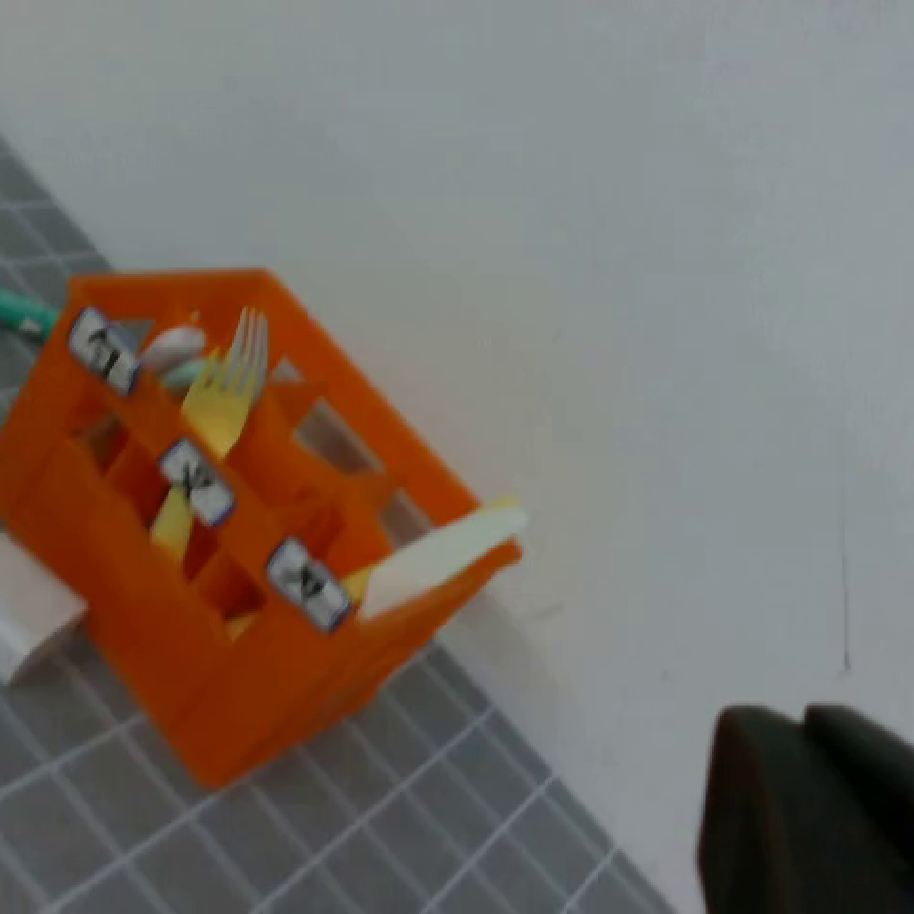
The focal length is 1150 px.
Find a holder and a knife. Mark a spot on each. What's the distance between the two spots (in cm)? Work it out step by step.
Holder: pixel (216, 631), depth ≈ 46.4 cm
Knife: pixel (438, 556), depth ≈ 45.0 cm
Gap across the image ≈ 9.4 cm
Depth gap = 46.4 - 45.0 = 1.4 cm
Total distance = √(gap across the image² + depth gap²) = √(9.4² + 1.4²) = 9.5 cm
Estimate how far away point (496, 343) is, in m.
0.606
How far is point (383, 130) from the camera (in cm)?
62.7
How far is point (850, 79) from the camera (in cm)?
49.4
